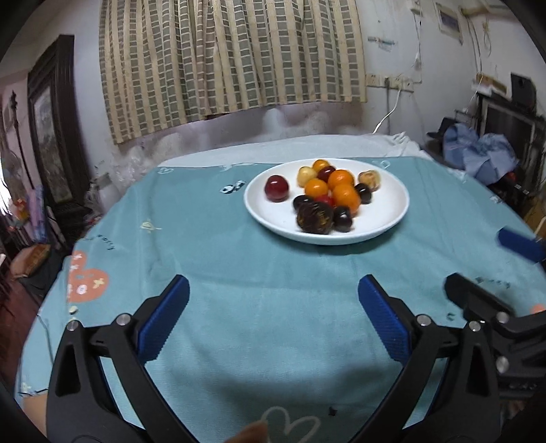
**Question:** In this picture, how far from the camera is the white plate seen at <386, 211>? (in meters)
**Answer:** The camera is 0.282 meters from the white plate seen at <386, 211>.

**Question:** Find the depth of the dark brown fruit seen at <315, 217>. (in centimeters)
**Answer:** I'd say 23.8 centimeters.

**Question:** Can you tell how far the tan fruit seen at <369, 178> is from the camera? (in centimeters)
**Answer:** Maybe 32.5 centimeters.

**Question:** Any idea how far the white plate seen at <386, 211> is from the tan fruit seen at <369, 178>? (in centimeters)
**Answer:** Roughly 7.2 centimeters in a straight line.

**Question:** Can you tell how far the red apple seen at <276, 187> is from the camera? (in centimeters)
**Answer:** The depth is 32.8 centimeters.

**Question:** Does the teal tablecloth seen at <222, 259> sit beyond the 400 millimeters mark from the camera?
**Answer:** no

